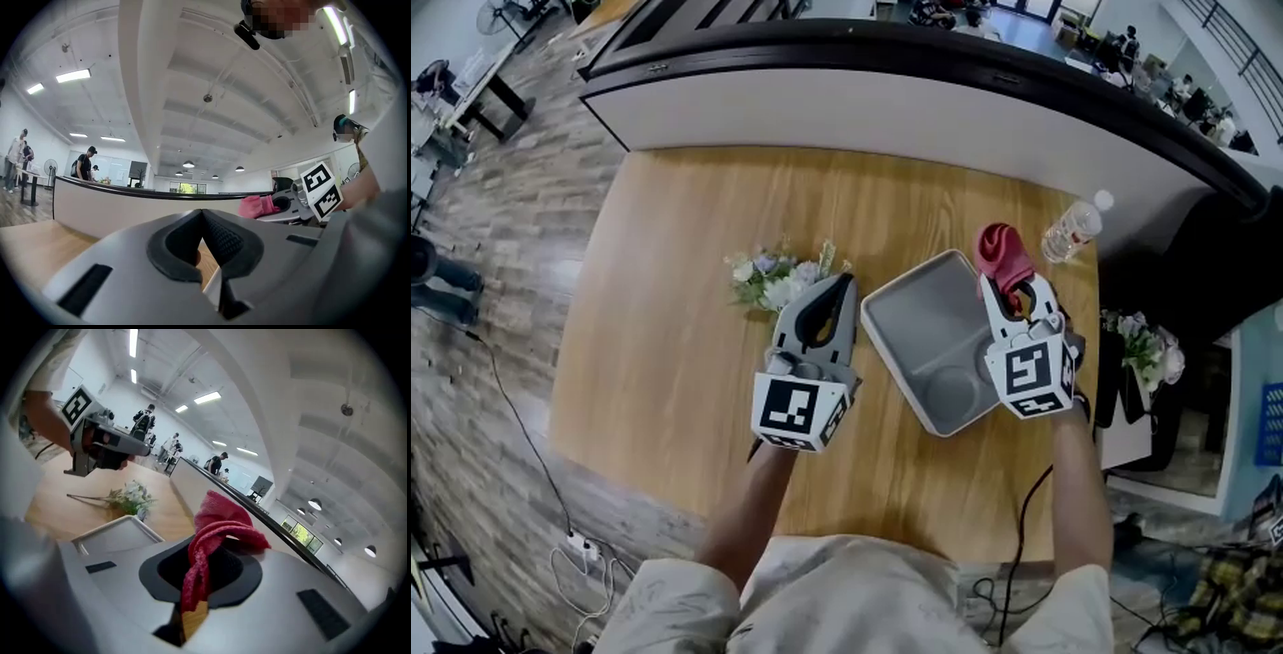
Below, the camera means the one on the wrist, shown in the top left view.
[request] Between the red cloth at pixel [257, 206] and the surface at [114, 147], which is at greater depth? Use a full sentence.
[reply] Out of the red cloth at pixel [257, 206] and the surface at [114, 147], the one further from the camera is the surface at [114, 147].
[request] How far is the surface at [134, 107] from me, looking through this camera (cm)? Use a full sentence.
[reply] The surface at [134, 107] has a depth from the camera of 117.4 cm.
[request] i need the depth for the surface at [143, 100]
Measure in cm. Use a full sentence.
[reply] The camera sees the surface at [143, 100] at a depth of 121.6 cm.
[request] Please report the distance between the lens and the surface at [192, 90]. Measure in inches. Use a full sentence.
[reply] In camera coordinates, the surface at [192, 90] has a depth of 93.2 in.
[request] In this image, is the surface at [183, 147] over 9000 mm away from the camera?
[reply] no
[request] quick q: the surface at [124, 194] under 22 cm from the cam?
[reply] no
